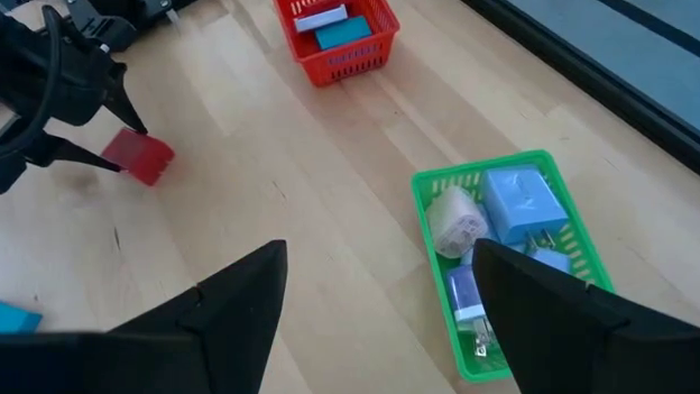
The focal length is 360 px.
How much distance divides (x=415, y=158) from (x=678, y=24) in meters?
1.782

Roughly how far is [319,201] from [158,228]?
0.546 feet

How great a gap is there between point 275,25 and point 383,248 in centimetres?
33.3

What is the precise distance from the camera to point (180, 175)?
0.393 metres

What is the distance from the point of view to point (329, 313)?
1.027 feet

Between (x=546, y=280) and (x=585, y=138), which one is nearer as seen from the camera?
(x=546, y=280)

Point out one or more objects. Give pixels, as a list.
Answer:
- green mesh basket [587,250]

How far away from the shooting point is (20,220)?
395 mm

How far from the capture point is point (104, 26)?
33.8 cm

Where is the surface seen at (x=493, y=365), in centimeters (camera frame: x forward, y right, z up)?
(23.6, 9.3, -10.9)

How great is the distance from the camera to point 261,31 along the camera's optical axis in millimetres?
473

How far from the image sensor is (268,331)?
9.0 centimetres

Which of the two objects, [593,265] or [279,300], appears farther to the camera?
[593,265]

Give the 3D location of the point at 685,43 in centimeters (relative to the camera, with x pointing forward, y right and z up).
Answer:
(140.5, 131.4, 60.0)

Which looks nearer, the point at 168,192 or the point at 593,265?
the point at 593,265

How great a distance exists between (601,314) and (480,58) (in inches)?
15.81

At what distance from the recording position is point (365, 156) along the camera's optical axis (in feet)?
1.226

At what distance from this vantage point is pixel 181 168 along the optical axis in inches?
15.63
